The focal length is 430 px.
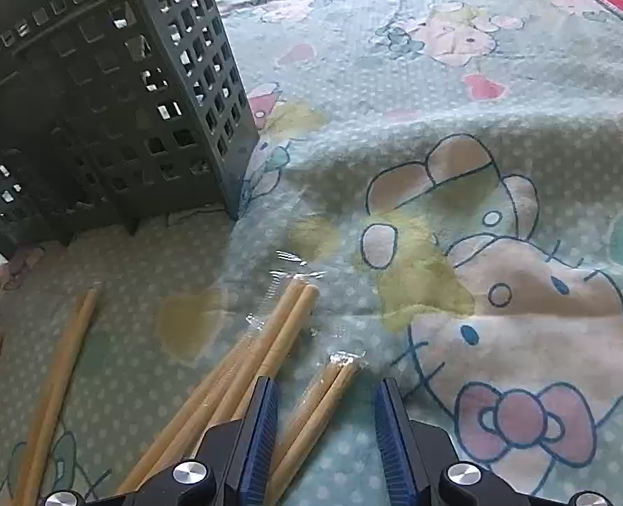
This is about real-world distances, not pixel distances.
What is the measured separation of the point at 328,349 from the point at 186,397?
50 millimetres

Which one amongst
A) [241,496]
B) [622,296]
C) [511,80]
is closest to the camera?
[241,496]

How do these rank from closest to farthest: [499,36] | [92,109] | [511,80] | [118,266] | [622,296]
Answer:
1. [622,296]
2. [92,109]
3. [118,266]
4. [511,80]
5. [499,36]

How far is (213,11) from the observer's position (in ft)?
0.578

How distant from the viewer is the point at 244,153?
0.206 metres

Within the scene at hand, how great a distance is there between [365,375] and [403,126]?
0.116 m

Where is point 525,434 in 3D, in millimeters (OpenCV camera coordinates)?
(58, 49, 100)

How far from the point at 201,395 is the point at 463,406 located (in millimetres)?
82

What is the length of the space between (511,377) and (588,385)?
2.5 cm

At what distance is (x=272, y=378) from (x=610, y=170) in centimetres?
15.9

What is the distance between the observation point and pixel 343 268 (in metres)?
0.153

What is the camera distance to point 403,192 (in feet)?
0.551

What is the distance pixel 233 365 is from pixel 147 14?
0.122 m

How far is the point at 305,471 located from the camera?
0.108 metres

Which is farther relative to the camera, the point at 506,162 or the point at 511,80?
the point at 511,80

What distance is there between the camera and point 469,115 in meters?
0.182

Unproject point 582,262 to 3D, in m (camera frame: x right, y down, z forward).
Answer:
(0.094, 0.002, 0.129)

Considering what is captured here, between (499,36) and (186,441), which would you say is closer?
(186,441)

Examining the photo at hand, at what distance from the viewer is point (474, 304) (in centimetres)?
13.0

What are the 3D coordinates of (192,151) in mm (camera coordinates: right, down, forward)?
(-49, -42, 170)

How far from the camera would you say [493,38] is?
0.252m

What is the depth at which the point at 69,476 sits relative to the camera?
4.77 inches

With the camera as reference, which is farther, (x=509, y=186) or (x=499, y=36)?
(x=499, y=36)
